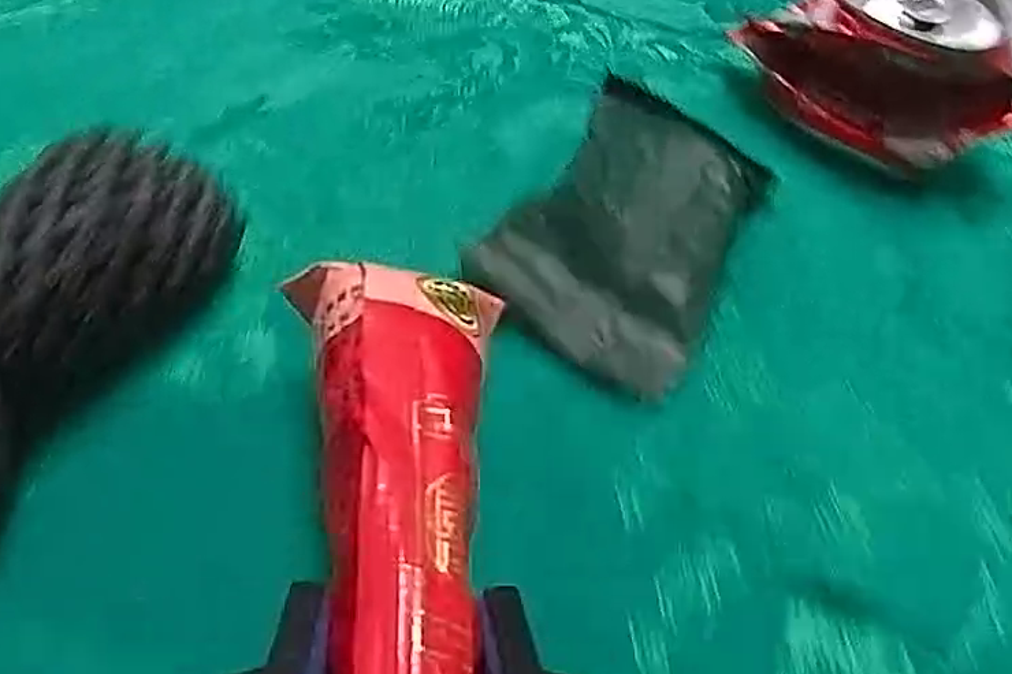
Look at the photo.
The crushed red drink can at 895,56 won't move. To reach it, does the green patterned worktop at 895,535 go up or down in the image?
Up.

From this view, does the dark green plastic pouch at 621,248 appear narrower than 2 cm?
No.

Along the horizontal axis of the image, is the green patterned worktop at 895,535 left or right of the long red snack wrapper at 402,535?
Right.

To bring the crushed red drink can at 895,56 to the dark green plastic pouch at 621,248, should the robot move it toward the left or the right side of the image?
Left.

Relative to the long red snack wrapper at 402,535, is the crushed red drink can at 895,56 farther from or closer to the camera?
Farther.

